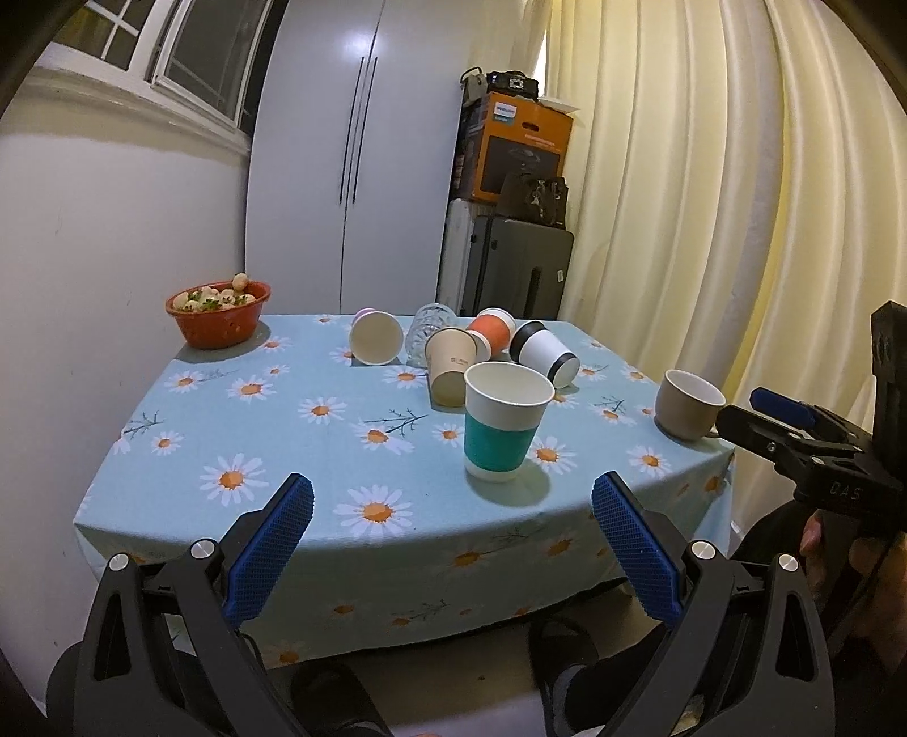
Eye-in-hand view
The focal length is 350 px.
[request] how far is it the teal-banded paper cup located at [489, 439] to the beige mug located at [687, 402]
[reply] That's roughly 28.2 cm.
[request] Tell me how long the teal-banded paper cup located at [489, 439] is, end to end.
[reply] About 10.6 cm, I think.
[request] Quick one: is the teal-banded paper cup located at [489, 439] under 10 cm wide?
[reply] Yes.
